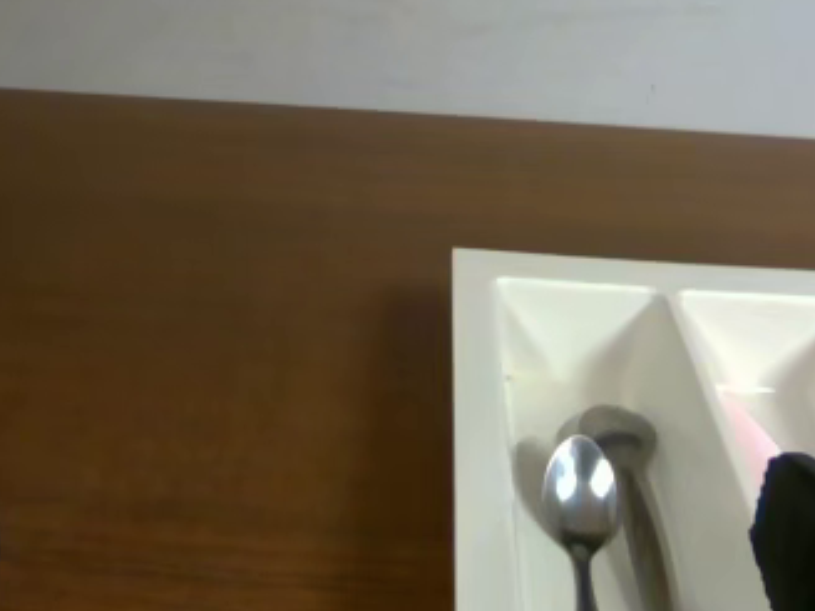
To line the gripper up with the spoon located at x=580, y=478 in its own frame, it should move 7.2 cm right and 14.1 cm down.
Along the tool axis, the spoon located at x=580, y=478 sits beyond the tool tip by 14.9 cm.
